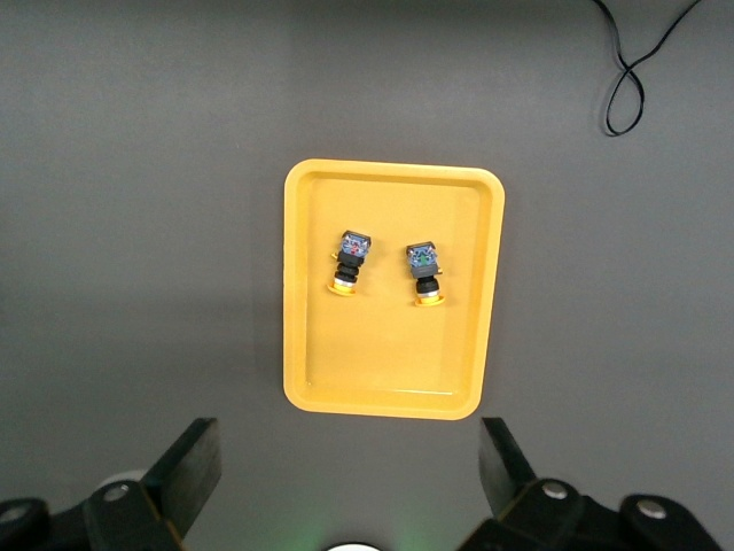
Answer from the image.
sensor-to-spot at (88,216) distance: 58.2 cm
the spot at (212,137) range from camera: 55.2 cm
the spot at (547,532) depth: 8.9 cm
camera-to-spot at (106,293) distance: 60.6 cm
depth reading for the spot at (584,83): 52.0 cm
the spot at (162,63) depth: 53.4 cm
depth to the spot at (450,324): 59.6 cm
